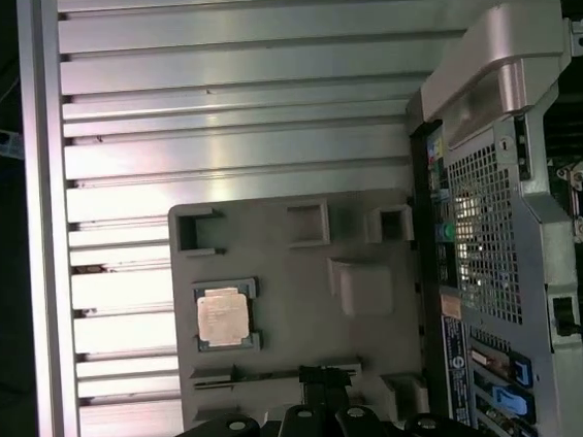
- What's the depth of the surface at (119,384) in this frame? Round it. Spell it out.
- Thirty-seven centimetres.
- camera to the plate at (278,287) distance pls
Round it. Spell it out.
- Thirty-six centimetres.
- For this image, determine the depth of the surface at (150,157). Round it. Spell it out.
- Thirty-eight centimetres.
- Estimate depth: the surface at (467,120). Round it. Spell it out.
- Twenty-nine centimetres.
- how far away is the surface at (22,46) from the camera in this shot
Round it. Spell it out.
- Thirty-eight centimetres.
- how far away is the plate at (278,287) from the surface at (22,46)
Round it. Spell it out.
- Thirty-three centimetres.
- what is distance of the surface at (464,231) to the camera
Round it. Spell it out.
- Thirty centimetres.
